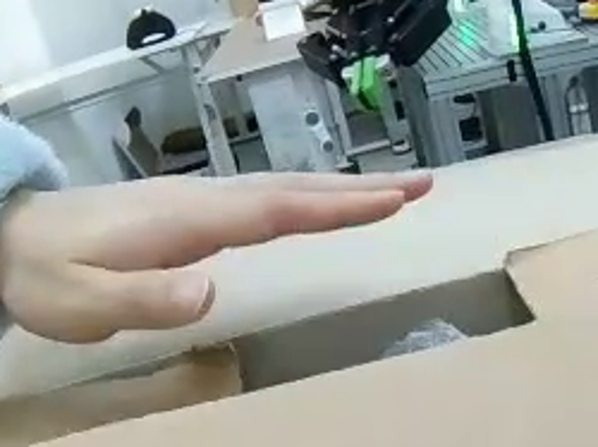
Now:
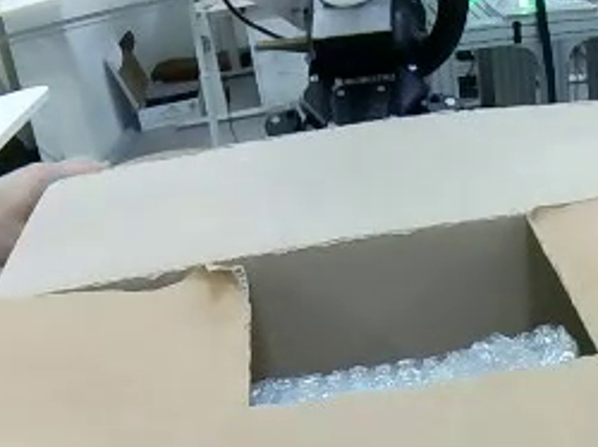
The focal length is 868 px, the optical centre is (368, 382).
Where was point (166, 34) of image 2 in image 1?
[170, 107]
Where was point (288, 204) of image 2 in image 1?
[274, 278]
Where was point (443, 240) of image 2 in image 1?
[425, 299]
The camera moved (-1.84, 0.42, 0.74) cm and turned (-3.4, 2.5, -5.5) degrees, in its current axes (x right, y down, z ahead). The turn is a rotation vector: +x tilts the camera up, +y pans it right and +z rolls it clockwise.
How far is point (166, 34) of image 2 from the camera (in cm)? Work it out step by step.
Match in image 1: (170, 107)
Lens distortion: too large to triangulate
Estimated depth ≈ 417.1 cm
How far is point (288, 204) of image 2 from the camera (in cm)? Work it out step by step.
Match in image 1: (274, 278)
Lens distortion: small
Without the rotation = (274, 278) rotated by (3.4, -2.5, 5.5) degrees = (248, 214)
Shift in x = 248 - 288 = -40 px
Pixels from centre = 248 - 368 = -120 px
Depth = (focal length * move right - pixels from centre * move ahead) / shift = (868 * (-1.84) - (-120) * 0.74) / (-40) = (-1597.12 - (-88.8)) / (-40) = -1508.32 / (-40) = 37.7 cm
